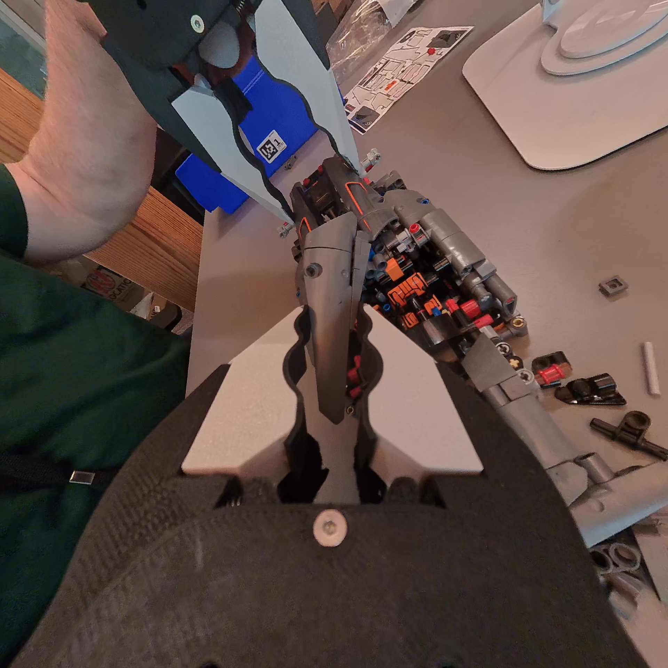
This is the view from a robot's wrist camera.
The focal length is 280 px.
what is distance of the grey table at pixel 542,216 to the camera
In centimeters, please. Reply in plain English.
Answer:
Along the camera's viewing axis, the grey table at pixel 542,216 is 18.4 cm out.
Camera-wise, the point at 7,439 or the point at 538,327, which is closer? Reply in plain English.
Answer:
Between the point at 538,327 and the point at 7,439, the nearer to the camera turns out to be the point at 538,327.
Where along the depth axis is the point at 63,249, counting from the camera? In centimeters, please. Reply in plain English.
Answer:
The scene depth at the point at 63,249 is 34.1 cm.
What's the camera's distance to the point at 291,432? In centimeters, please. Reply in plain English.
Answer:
The point at 291,432 sits 7.1 cm from the camera.
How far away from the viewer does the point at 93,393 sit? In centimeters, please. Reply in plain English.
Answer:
Seen from the camera, the point at 93,393 lies at a depth of 26.4 cm.
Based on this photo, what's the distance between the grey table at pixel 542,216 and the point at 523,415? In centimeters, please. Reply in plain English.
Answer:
Going straight from the grey table at pixel 542,216 to the point at 523,415 covers 14.7 cm.
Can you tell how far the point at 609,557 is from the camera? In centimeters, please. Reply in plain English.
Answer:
Seen from the camera, the point at 609,557 lies at a depth of 10.1 cm.
